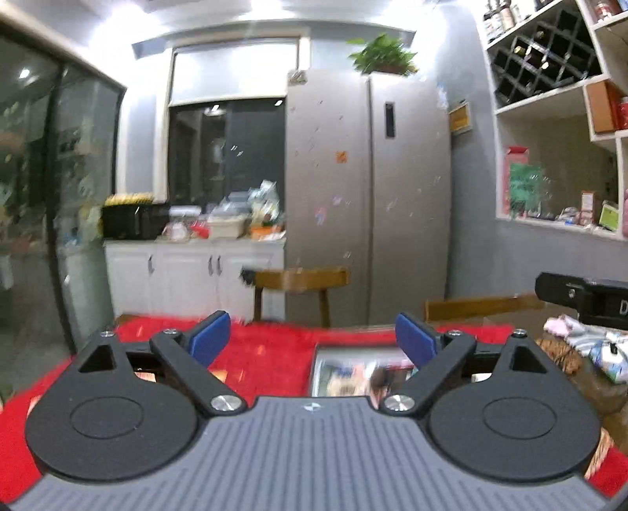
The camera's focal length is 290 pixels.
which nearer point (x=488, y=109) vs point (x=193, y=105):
Point (x=488, y=109).
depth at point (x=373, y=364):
50.6 cm.
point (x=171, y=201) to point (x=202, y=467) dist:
258.4 cm.
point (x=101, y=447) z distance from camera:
3.5 cm.
